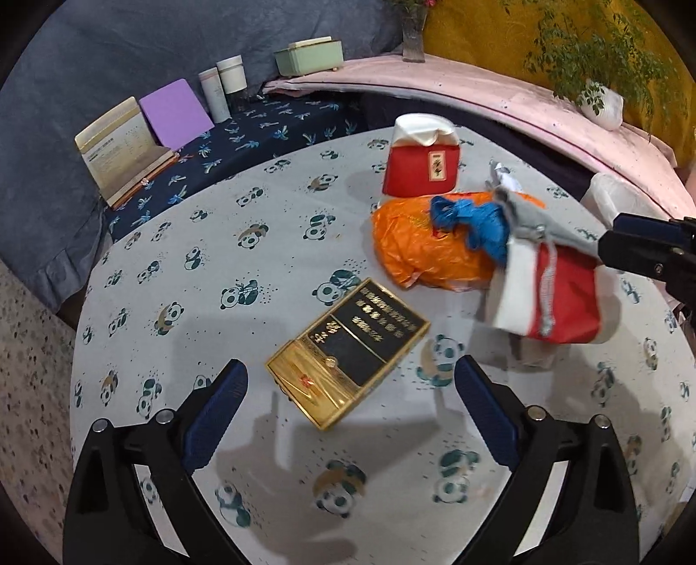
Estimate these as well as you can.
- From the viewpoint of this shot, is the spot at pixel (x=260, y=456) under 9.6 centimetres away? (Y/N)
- N
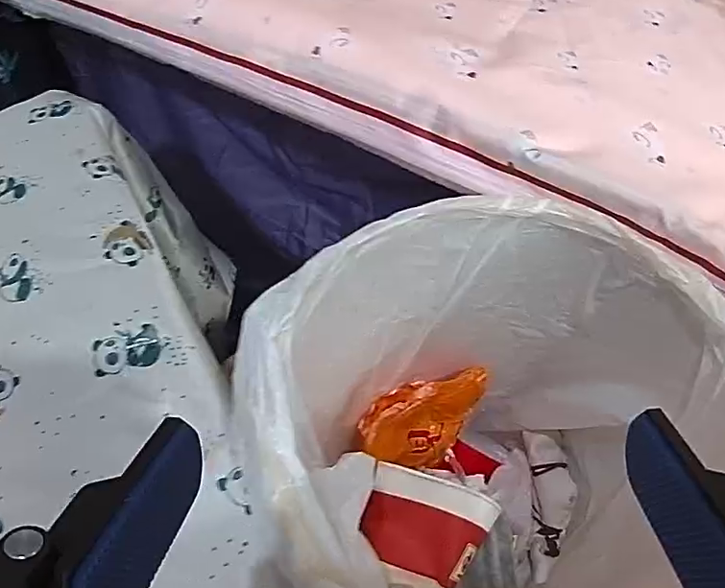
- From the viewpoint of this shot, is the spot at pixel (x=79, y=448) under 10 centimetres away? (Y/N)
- N
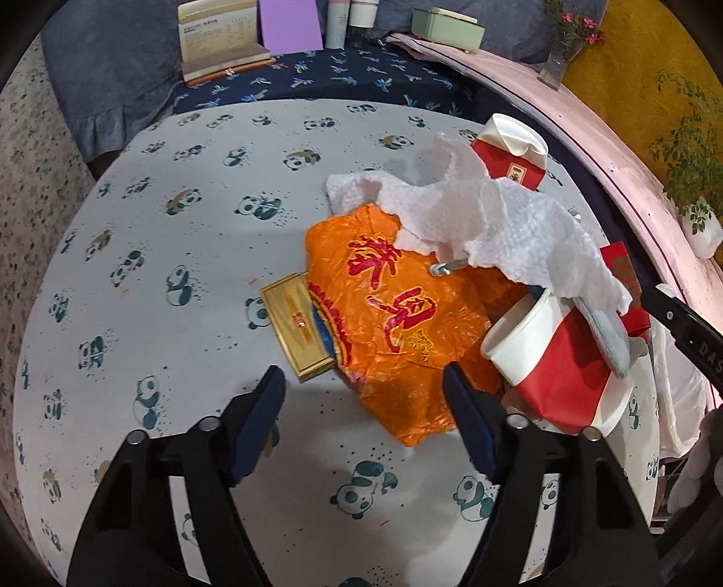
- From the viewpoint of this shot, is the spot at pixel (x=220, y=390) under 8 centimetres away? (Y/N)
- N
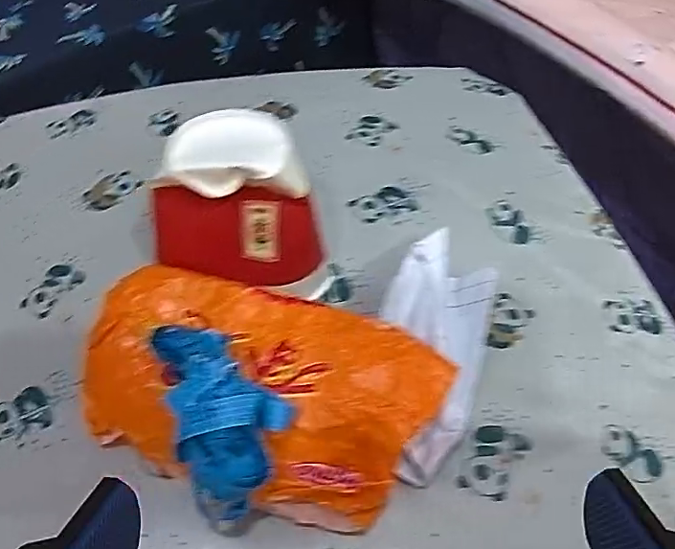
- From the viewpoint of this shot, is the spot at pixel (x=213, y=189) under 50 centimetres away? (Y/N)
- Y
